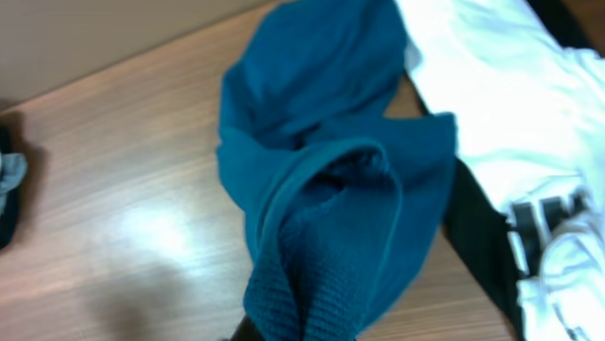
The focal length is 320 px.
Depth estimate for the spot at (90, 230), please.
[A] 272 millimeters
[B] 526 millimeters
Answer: [B] 526 millimeters
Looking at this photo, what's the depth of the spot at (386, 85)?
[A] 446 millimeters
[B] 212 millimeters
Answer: [A] 446 millimeters
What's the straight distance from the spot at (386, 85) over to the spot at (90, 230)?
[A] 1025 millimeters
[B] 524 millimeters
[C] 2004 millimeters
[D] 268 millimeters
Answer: [B] 524 millimeters
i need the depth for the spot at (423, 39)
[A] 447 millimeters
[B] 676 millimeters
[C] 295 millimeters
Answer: [A] 447 millimeters
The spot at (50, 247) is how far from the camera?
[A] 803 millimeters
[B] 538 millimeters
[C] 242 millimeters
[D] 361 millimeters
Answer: [B] 538 millimeters
